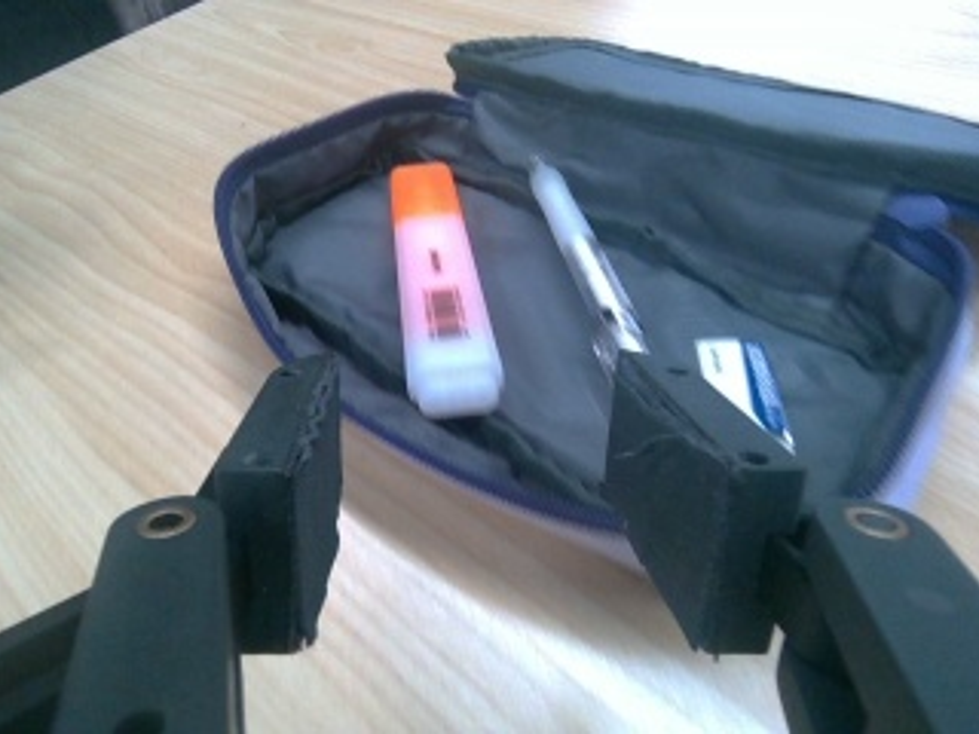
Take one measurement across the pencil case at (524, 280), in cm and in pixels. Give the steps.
Real size ~ 20.1 cm
Edge pixels: (214, 215), (959, 372)
Size in the image = sqrt((959 - 214)**2 + (372 - 215)**2) = 761 px
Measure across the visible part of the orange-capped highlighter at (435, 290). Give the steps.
Real size ~ 2.2 cm
Edge pixels: (401, 294), (477, 286)
Size in the image = sqrt((477 - 401)**2 + (294 - 286)**2) = 76 px
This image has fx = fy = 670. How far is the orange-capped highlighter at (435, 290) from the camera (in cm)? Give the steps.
Depth = focal length * real size / size in the image = 670 * 2.2 / 76 = 19.4 cm
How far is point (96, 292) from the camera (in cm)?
26.2
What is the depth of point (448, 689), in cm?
14.8
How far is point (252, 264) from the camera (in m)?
0.232
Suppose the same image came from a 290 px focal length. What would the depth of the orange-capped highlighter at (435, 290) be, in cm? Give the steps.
Depth = focal length * real size / size in the image = 290 * 2.2 / 76 = 8.4 cm
